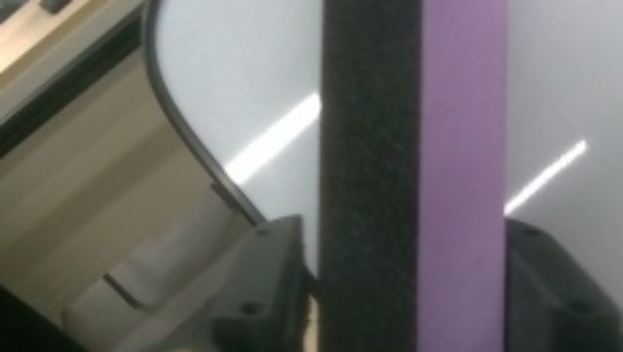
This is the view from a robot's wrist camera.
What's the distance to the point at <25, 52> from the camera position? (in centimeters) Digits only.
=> 119
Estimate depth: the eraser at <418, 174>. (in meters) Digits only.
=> 0.08
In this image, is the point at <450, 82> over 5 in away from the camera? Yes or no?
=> No.
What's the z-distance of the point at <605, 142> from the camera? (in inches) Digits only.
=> 5
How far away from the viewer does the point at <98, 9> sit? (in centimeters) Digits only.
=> 121
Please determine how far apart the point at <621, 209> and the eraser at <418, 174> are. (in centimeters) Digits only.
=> 8
